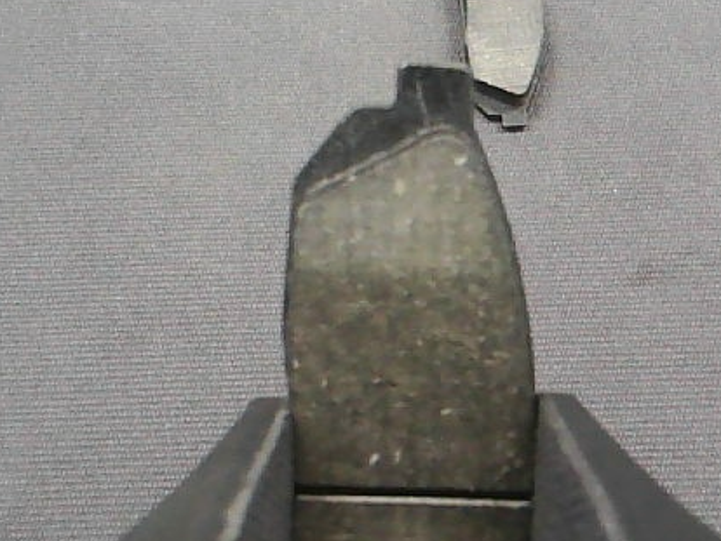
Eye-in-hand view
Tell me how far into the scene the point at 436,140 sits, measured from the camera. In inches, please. 4.6 inches.
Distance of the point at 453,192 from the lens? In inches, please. 4.6 inches.
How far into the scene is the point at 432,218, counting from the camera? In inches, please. 4.5 inches.
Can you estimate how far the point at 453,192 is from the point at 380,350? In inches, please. 0.9 inches.
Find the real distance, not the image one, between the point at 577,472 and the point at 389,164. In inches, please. 1.9 inches.
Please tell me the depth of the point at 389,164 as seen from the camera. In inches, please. 4.6 inches.
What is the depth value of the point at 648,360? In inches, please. 12.2 inches.
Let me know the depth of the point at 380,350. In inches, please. 4.5 inches.
